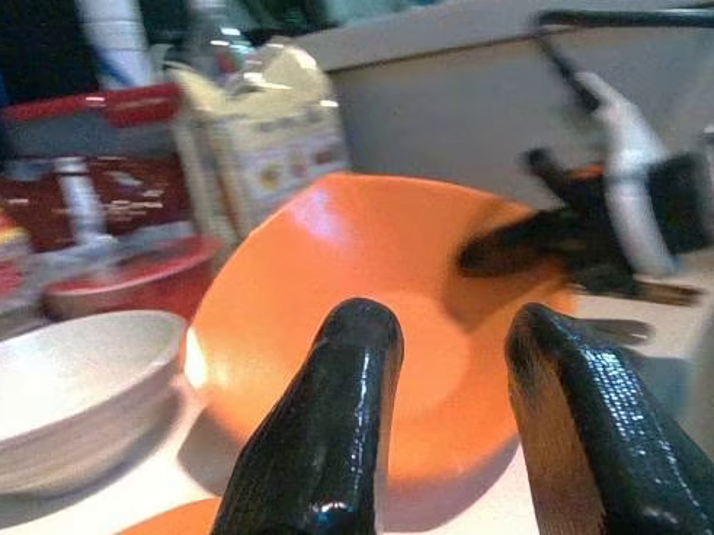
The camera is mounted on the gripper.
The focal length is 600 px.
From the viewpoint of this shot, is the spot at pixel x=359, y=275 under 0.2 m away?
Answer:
No
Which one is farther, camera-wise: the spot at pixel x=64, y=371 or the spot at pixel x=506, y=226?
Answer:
The spot at pixel x=64, y=371
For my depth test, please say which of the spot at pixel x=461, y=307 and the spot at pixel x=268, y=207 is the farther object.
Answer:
The spot at pixel x=268, y=207
